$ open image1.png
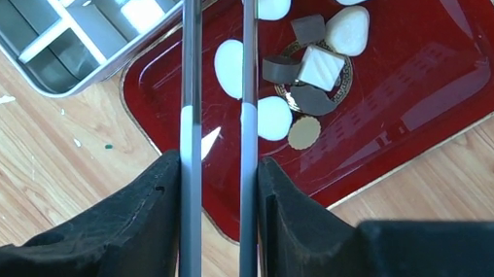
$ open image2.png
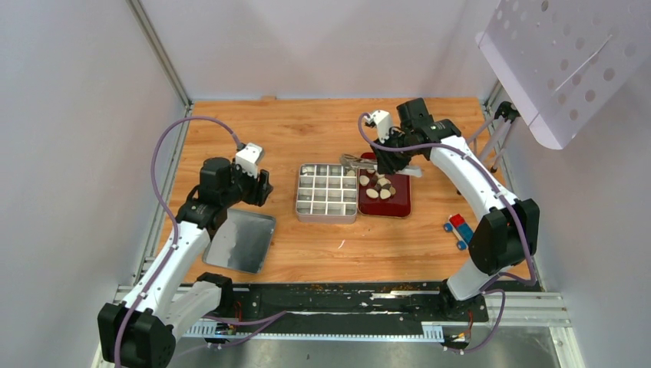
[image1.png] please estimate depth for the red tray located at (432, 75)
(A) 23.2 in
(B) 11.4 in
B
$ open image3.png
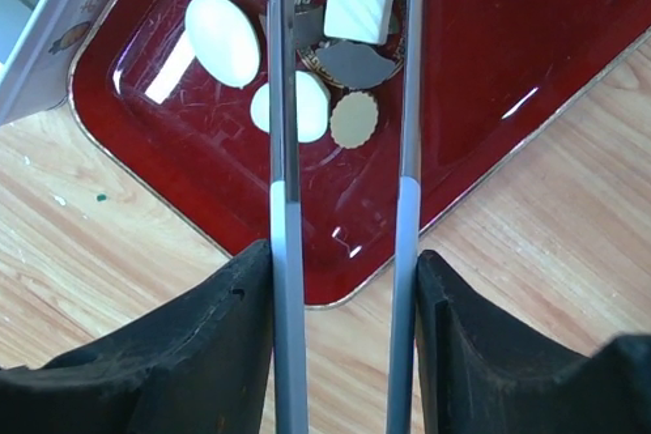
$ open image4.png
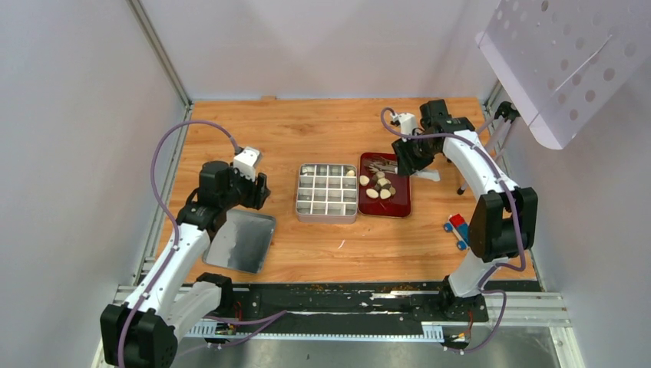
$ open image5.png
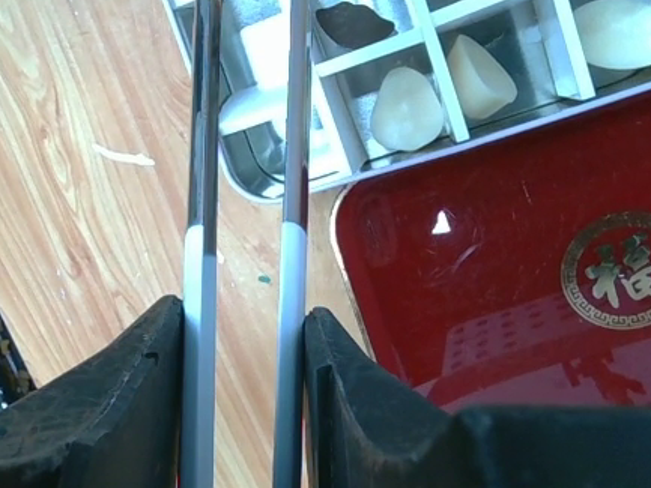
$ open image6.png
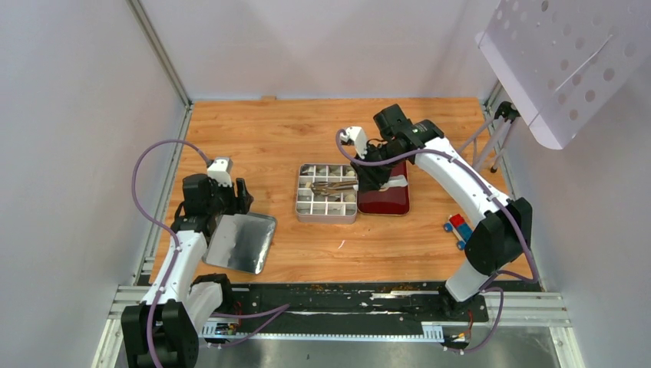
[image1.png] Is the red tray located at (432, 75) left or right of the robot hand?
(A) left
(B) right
B
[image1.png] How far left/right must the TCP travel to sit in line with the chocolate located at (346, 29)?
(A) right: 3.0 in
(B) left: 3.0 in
A
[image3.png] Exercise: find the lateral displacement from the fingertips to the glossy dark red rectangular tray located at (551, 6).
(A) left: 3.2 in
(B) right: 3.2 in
B
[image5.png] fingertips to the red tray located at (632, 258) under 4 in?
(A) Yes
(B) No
B
